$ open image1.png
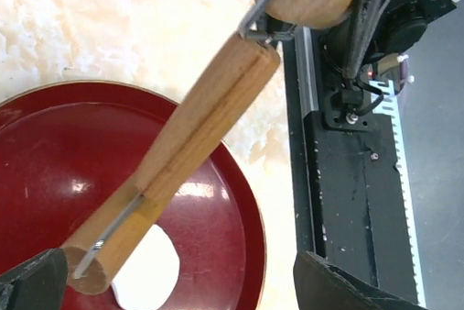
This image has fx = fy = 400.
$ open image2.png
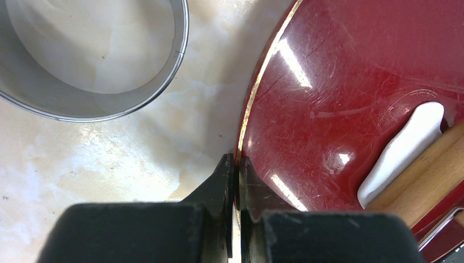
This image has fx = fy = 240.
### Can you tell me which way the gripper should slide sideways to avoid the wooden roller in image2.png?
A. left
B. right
A. left

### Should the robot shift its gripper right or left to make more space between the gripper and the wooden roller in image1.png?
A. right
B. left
B. left

